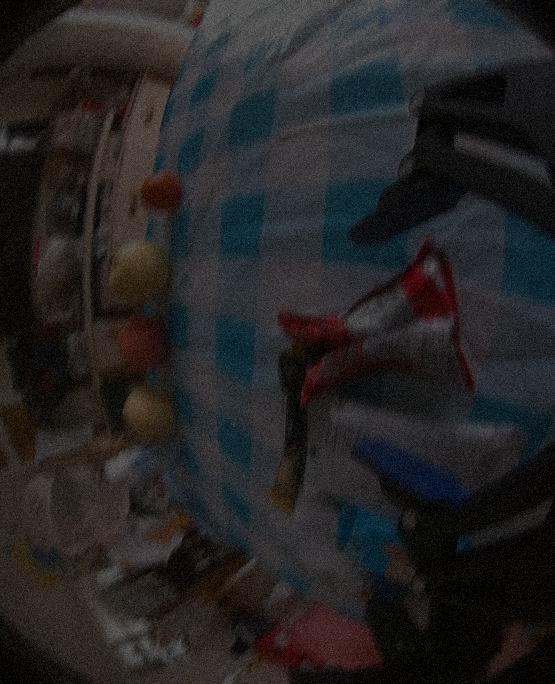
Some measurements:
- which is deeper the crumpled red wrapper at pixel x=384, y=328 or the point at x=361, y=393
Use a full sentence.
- As for the crumpled red wrapper at pixel x=384, y=328 and the point at x=361, y=393, the farther away is the point at x=361, y=393.
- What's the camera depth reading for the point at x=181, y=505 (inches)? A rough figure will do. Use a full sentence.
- From the viewpoint of this photo, the point at x=181, y=505 is 17 in away.
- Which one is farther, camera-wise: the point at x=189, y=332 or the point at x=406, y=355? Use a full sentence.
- Between the point at x=189, y=332 and the point at x=406, y=355, the object deeper in the scene is the point at x=189, y=332.
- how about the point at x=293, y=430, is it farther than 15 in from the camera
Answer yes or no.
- no
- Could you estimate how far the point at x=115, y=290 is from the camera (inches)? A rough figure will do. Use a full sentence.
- The z-distance from the camera to the point at x=115, y=290 is 11 in.
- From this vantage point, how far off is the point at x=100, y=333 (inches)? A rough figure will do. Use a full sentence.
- The point at x=100, y=333 has a depth from the camera of 42 in.
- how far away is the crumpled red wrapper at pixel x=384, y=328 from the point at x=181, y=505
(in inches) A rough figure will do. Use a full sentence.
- distance from the point at x=181, y=505 to the crumpled red wrapper at pixel x=384, y=328 is roughly 21 in
